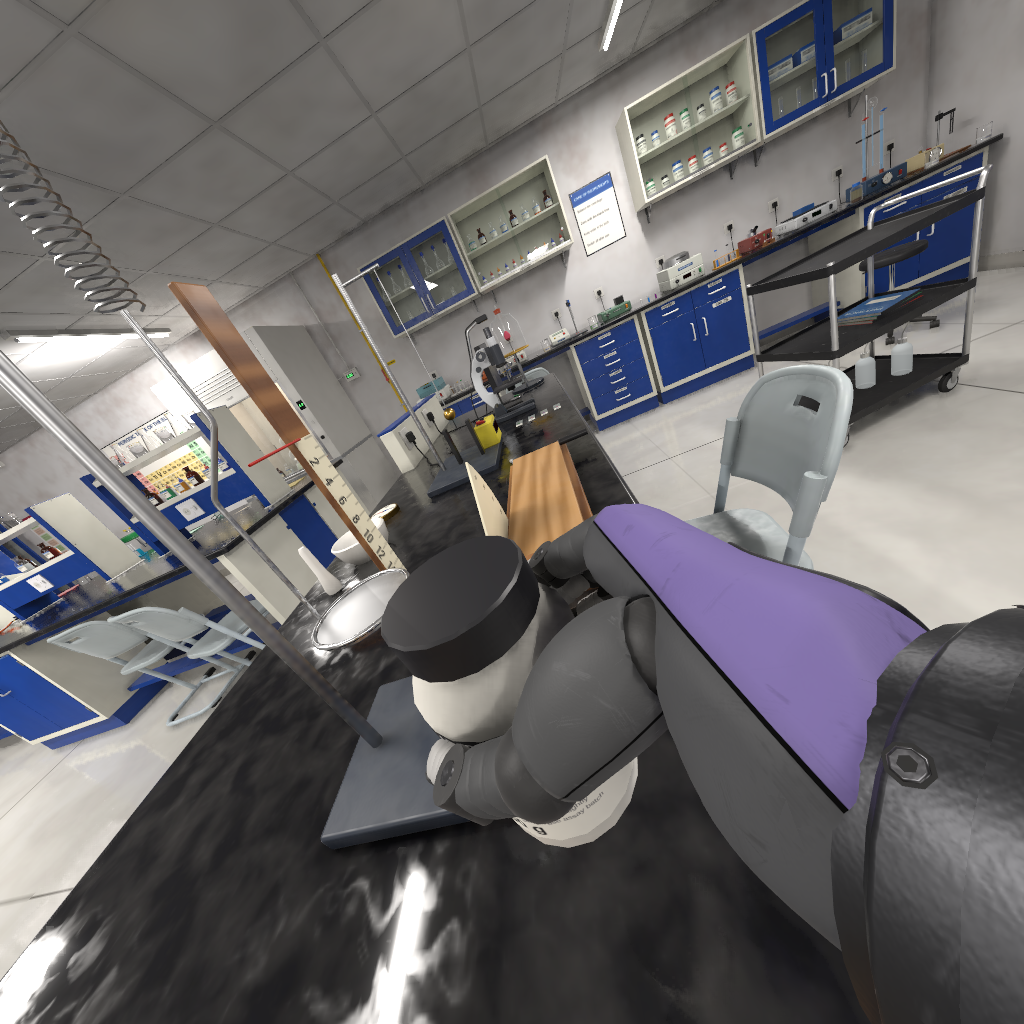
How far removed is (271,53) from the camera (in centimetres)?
150.0

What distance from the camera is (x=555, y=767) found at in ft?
0.264

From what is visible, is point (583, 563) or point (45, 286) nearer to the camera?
point (583, 563)

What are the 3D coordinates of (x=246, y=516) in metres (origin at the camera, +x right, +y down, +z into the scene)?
(-1.819, 0.031, 2.516)

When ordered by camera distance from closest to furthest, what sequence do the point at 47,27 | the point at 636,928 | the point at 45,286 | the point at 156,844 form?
the point at 636,928
the point at 156,844
the point at 47,27
the point at 45,286

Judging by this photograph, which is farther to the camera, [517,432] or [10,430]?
[10,430]

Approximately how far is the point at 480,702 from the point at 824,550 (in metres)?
1.788

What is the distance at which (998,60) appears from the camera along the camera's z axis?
2481 mm

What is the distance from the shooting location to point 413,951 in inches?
9.36

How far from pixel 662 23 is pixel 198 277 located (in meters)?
3.872

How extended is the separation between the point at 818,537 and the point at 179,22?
117.11 inches

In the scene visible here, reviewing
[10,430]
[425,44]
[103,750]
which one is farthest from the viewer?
[10,430]

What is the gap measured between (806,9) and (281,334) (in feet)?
15.034

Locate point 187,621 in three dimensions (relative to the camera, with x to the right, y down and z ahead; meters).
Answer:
(-1.617, 0.546, 1.830)

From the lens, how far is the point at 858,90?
2.759 metres

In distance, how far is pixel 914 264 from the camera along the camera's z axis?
2.923m

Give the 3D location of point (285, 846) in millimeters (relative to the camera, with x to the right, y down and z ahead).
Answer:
(-208, 308, 338)

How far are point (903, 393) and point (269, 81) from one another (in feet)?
10.693

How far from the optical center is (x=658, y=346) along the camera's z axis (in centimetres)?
323.4

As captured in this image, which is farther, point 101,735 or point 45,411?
point 101,735

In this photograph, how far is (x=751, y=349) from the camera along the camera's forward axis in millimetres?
3230

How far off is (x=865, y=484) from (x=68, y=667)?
15.751 feet

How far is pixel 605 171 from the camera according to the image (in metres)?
3.153
